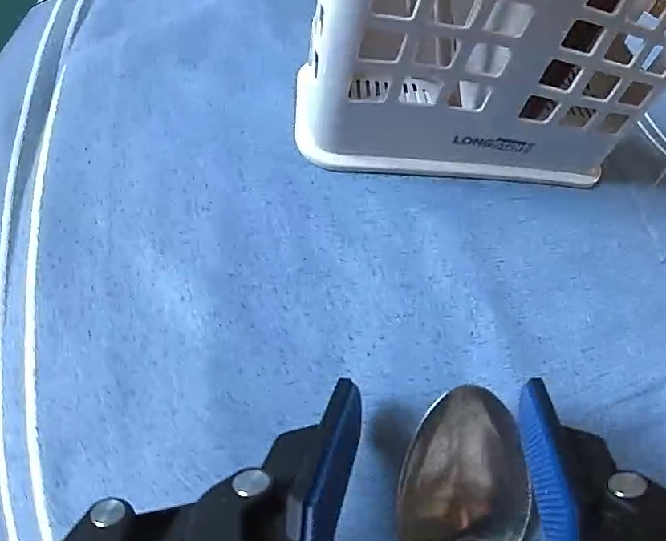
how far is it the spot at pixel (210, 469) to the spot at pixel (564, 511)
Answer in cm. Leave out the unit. 9.0
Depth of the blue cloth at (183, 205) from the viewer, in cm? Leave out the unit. 16.5
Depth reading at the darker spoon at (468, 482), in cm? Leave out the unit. 11.7
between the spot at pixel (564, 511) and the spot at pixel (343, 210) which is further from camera spot at pixel (343, 210)
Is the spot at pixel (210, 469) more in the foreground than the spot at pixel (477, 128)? Yes
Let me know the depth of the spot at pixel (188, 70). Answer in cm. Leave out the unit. 19.8
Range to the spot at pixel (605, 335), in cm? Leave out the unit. 16.0
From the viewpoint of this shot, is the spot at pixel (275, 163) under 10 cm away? No
